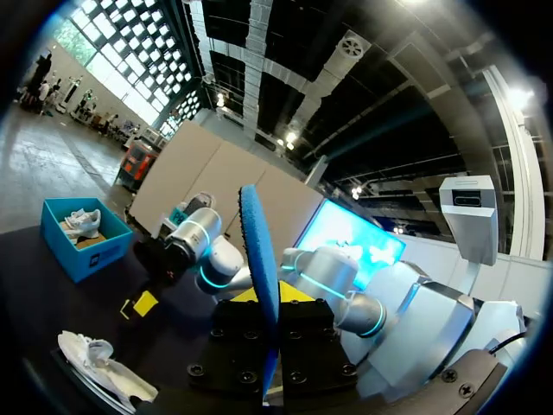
1. Can you tell me whether the point at column 270, row 189 or the point at column 411, row 172 is closer to the camera? Answer in JSON.
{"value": "point at column 270, row 189"}
2. Find the distance between the point at column 165, row 83 and the camera. In m, please. A rough figure will do. Answer in JSON.
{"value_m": 5.0}
3. The point at column 415, row 175 is how far from the camera (m)? A rough figure will do. Answer in JSON.
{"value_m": 4.5}
4. What depth does the camera see the point at column 288, row 241 at (m)? A rough figure will do. Answer in JSON.
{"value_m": 2.2}
